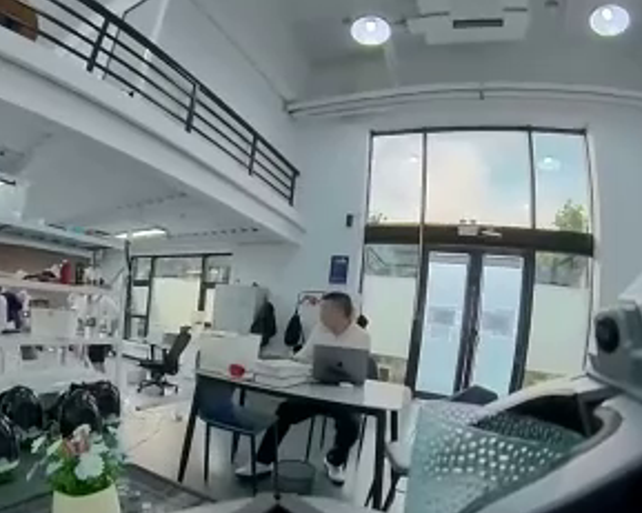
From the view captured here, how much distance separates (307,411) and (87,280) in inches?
85.00

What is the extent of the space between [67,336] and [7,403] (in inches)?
27.31

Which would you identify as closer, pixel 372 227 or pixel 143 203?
pixel 143 203

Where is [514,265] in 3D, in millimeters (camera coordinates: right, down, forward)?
(2869, 43, 4806)

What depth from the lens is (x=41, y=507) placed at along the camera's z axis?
1.275 ft

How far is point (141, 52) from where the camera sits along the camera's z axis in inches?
119.66

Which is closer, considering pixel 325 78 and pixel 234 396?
pixel 234 396

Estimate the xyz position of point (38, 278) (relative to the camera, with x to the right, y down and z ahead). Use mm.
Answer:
(-2074, 70, 1999)

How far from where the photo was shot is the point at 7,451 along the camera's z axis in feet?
3.615

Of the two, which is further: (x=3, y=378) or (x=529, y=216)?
(x=529, y=216)

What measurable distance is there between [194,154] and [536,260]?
15.653 feet

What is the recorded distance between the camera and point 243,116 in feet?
15.588

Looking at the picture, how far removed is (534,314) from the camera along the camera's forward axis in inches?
179.01

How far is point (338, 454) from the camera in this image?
1951 mm

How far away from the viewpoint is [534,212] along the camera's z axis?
190.67 inches

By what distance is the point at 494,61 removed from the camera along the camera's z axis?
4.802 meters

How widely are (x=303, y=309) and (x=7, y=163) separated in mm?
4437

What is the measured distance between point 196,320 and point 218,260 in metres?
1.240

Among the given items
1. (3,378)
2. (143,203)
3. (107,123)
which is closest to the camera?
(3,378)

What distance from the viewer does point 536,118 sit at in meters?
4.951

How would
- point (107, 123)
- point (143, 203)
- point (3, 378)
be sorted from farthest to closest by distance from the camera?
point (143, 203) → point (107, 123) → point (3, 378)

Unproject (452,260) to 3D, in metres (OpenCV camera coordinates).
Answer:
(1.997, 0.026, 5.110)

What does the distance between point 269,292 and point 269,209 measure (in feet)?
5.085
